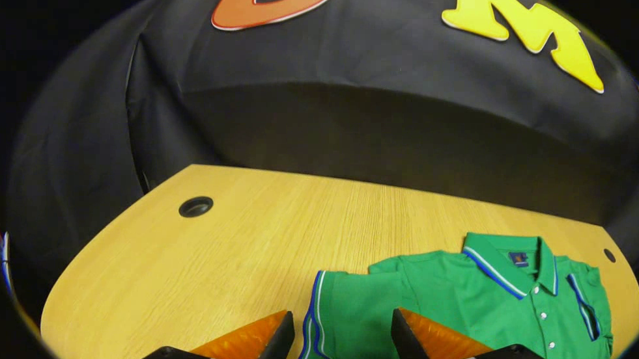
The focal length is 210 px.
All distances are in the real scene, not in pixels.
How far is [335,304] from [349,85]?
0.298 m

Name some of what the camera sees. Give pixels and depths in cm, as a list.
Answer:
- wooden table (206,259): 19.0 cm
- green polo shirt (454,292): 13.9 cm

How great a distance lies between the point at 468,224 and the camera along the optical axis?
0.240 meters

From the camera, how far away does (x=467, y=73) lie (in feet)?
0.672

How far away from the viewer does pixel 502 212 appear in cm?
26.2

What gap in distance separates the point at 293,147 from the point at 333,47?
19.5cm

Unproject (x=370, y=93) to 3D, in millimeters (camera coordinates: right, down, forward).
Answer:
(66, -140, 266)

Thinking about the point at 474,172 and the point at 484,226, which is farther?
the point at 474,172

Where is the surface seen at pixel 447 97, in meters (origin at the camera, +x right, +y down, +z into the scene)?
(0.171, -0.138, 0.232)

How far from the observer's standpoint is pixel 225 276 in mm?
171

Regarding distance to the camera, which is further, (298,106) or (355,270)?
(298,106)

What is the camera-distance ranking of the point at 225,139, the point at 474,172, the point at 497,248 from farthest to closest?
the point at 225,139
the point at 474,172
the point at 497,248

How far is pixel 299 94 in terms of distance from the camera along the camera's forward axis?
293 mm

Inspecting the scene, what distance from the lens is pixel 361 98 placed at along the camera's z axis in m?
0.273

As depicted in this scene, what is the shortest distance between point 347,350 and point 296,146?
32.0cm

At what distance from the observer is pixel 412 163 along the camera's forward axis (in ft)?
0.986

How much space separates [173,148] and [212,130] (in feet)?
0.489

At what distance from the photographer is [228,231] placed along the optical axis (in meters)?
0.234
